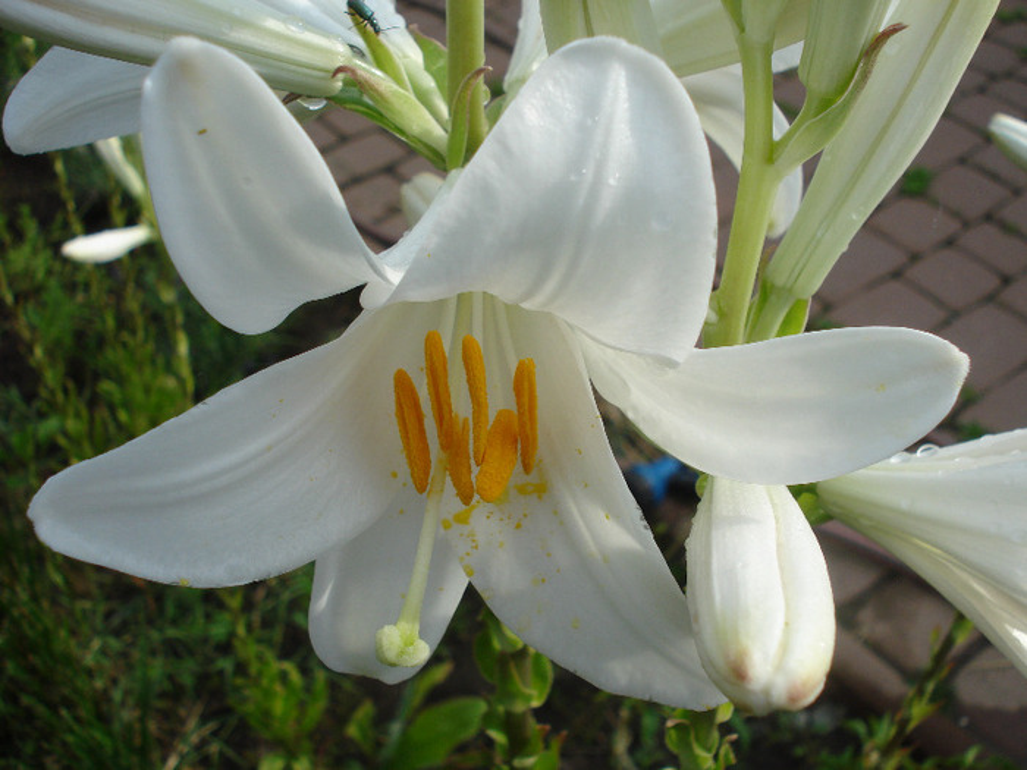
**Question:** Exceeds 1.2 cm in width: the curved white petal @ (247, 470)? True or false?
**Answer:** True.

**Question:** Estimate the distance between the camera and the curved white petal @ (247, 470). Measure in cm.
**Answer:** Around 19.8 cm.

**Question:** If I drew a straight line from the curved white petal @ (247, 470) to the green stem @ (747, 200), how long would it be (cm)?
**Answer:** Around 7.3 cm.

